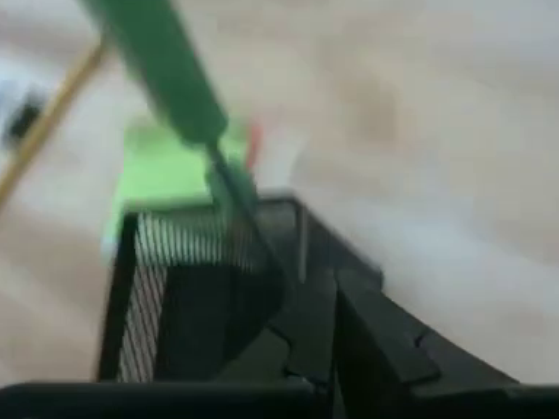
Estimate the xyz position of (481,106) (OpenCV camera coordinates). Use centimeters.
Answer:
(9.0, -4.6, 20.8)

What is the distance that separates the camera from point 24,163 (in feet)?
1.005

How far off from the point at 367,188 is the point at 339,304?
136mm

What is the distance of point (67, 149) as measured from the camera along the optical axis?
0.976 ft

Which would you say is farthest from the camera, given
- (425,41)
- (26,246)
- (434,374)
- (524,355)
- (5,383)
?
(26,246)

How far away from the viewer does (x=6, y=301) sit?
279 millimetres

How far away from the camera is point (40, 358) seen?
0.845ft

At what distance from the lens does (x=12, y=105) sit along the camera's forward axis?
0.331 meters

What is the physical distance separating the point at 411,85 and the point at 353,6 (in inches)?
2.35

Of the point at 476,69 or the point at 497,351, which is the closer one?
the point at 497,351

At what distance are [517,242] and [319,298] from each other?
0.433 ft

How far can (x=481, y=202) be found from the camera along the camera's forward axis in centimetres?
19.6

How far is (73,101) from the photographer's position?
30.9 centimetres

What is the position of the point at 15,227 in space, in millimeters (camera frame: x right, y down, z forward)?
(-163, 11, 294)

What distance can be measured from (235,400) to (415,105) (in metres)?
0.206

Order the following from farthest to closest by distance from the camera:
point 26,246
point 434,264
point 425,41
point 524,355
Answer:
point 26,246, point 425,41, point 434,264, point 524,355

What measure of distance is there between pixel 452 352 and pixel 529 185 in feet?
0.489

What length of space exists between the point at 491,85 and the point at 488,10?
0.130 feet

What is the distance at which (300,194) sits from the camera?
228 mm

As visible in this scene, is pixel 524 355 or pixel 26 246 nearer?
pixel 524 355

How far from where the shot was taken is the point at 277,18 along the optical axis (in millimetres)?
266

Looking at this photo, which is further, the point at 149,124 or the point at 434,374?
the point at 149,124

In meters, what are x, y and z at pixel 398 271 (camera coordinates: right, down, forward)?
(0.050, 0.026, 0.200)
